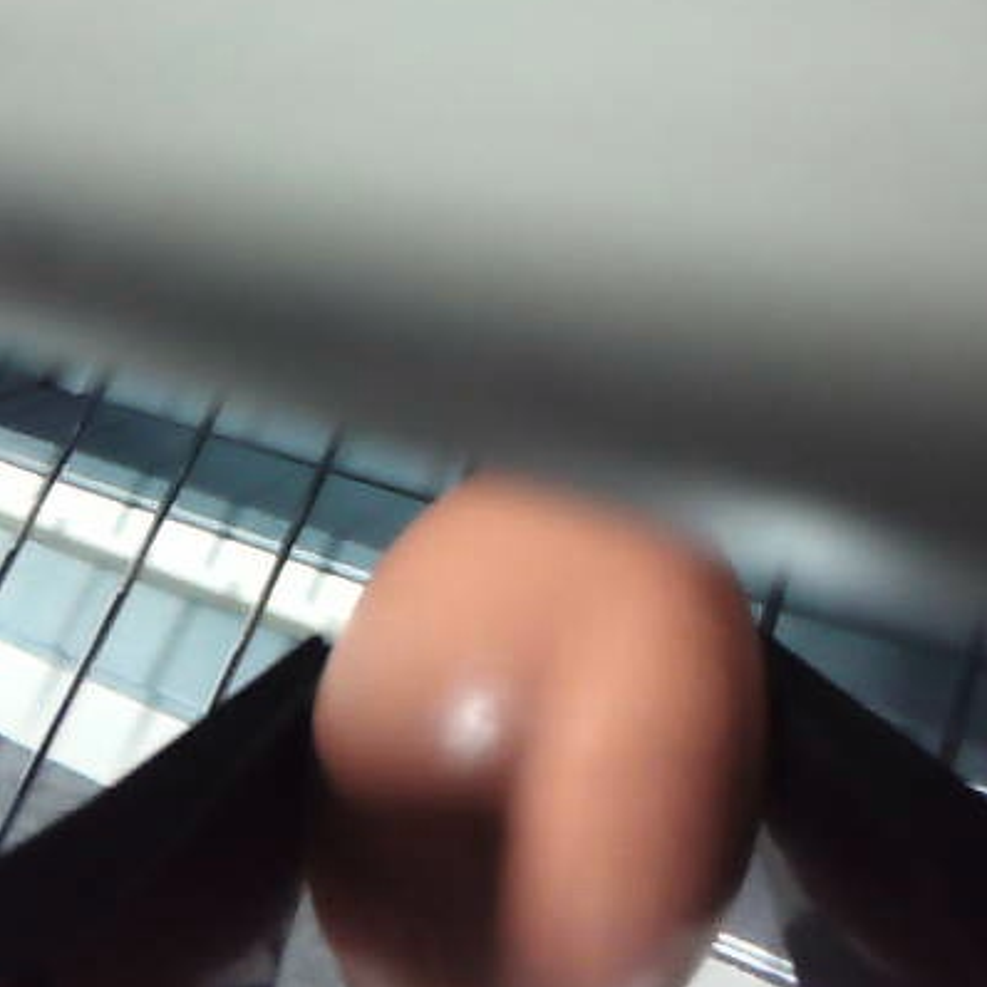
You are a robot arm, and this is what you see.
Straight-line range from the fingertips to the reddish-brown egg located at (x=539, y=710): 1.5 in.
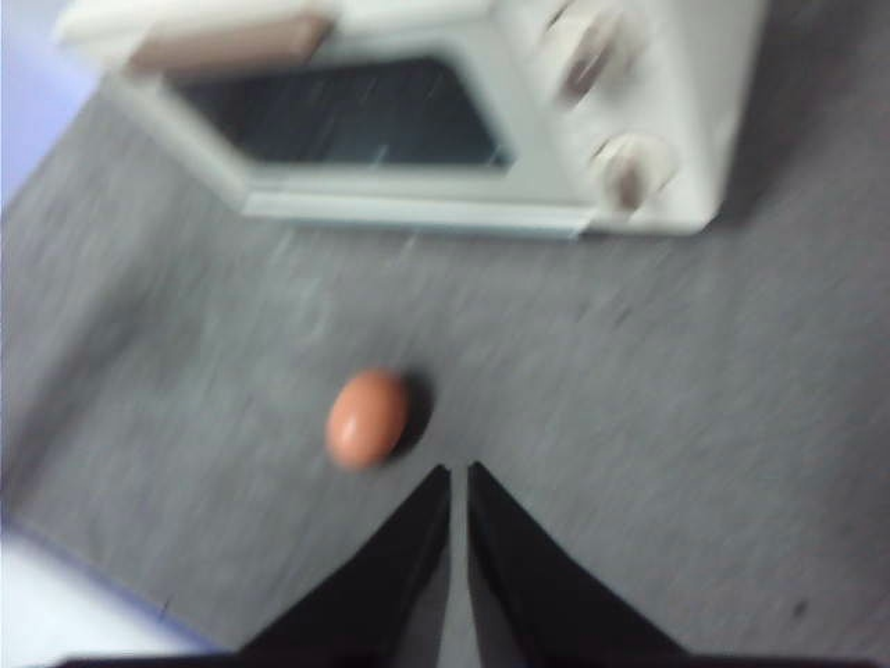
Straight-line range from the fingertips to the egg located at (x=369, y=411): 9.3 in.
